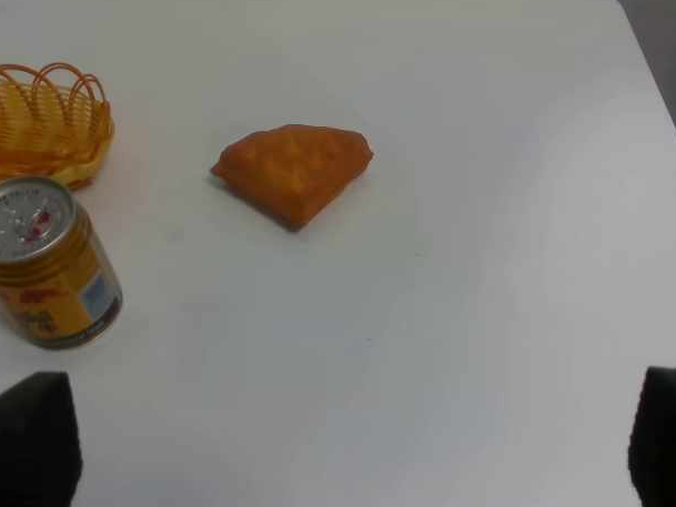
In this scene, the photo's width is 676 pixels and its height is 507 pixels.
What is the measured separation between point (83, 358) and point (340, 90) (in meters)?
0.30

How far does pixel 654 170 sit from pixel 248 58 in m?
0.35

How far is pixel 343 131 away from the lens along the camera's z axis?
49.3cm

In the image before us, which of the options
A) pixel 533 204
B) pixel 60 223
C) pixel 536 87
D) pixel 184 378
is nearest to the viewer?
pixel 60 223

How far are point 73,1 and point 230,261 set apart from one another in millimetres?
345

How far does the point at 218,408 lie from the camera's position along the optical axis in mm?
394

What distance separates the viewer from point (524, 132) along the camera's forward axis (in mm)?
544

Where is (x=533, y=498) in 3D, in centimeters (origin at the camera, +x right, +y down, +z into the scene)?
(10.6, 13.3, 36.6)

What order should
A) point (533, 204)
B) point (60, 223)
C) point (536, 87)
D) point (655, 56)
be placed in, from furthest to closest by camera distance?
point (655, 56) > point (536, 87) > point (533, 204) > point (60, 223)

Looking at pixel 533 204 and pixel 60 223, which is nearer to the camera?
pixel 60 223

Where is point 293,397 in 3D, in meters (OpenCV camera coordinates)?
(-0.026, 0.086, 0.399)

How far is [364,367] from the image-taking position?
41.2 cm

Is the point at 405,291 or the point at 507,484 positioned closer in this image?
the point at 507,484

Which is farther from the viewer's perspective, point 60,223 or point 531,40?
point 531,40

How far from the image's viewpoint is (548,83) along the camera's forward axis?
582 millimetres

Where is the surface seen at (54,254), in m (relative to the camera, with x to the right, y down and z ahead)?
(-0.148, 0.001, 0.354)

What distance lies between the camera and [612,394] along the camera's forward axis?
40.5cm

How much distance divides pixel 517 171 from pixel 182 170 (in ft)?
0.84

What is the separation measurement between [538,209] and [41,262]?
0.34 metres

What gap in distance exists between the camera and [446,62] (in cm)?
59.6

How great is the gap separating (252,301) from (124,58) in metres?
0.28

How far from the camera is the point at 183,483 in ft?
1.21

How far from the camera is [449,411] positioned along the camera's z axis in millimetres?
396
